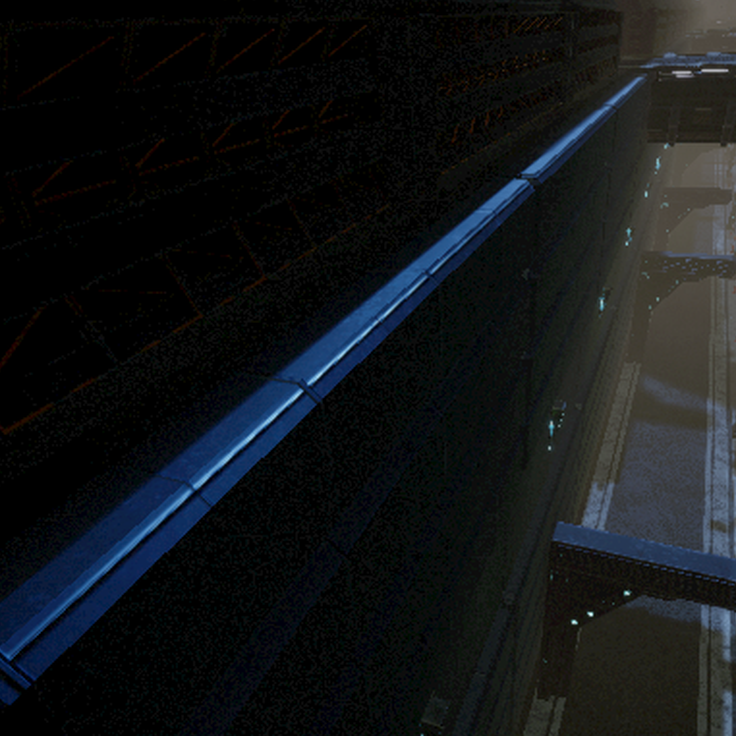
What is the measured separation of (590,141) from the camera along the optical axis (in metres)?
8.62

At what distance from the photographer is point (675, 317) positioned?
3134cm

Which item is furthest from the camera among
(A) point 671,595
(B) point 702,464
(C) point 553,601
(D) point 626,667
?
(B) point 702,464

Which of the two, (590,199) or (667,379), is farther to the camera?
(667,379)

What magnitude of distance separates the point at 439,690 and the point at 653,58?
18861 millimetres

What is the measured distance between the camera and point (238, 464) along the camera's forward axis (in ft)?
7.57

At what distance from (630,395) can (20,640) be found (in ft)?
86.0

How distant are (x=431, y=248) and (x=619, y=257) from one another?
1573 centimetres

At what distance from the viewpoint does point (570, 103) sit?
32.0 feet

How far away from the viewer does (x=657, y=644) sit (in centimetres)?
1431

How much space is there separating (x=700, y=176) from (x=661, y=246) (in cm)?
2897

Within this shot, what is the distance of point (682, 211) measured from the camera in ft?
115

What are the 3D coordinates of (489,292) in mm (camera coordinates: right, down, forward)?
(991, -583, 5024)

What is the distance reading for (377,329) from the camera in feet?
10.8

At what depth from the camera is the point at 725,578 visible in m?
9.94

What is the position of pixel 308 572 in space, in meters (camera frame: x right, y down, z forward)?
(-0.29, 1.02, 2.98)

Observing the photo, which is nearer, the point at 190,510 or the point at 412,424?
the point at 190,510

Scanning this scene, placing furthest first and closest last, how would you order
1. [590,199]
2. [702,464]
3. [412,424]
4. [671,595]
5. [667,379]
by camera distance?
[667,379] > [702,464] > [671,595] > [590,199] > [412,424]

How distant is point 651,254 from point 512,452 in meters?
21.6

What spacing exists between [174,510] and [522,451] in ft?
19.3

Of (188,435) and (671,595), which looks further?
(671,595)

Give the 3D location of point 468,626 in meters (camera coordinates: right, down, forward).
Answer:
(1.19, 3.08, 6.96)

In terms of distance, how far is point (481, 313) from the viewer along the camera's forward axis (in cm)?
490
